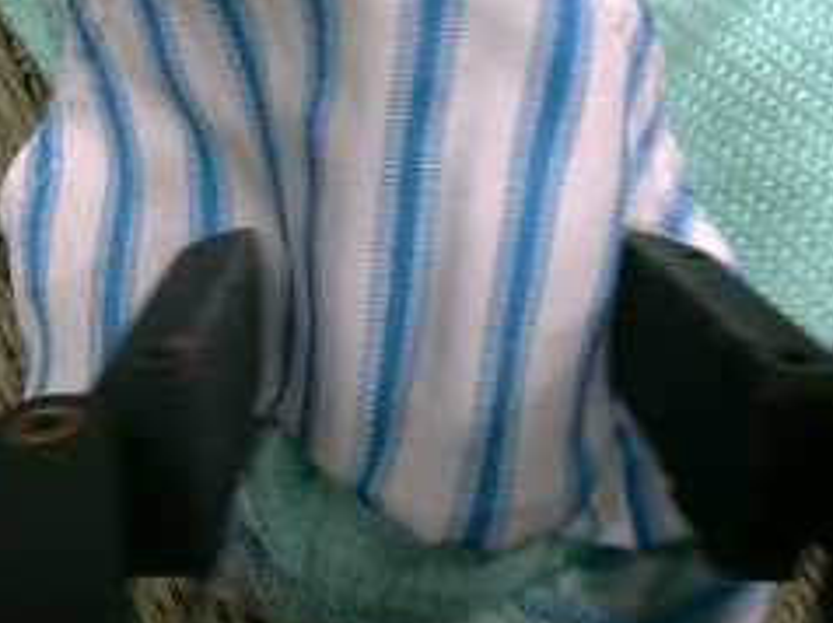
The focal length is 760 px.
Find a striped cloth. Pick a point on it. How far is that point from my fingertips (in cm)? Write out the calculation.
Where the fingertips would meet: pixel (435, 292), depth ~ 11.4 cm
Striped cloth: pixel (358, 78), depth ~ 8.3 cm
Ahead = object depth - fingertip depth = 8.3 - 11.4 = -3.1 cm
Right of the fingertips ~ -1.1 cm
Down from the fingertips ~ -2.5 cm
Total distance = sqrt(ahead**2 + right**2 + down**2) = sqrt((-3.1)**2 + (-1.1)**2 + (-2.5)**2) = 4.1 cm
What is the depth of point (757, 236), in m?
0.094
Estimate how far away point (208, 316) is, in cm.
7.7
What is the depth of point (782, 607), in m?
0.116
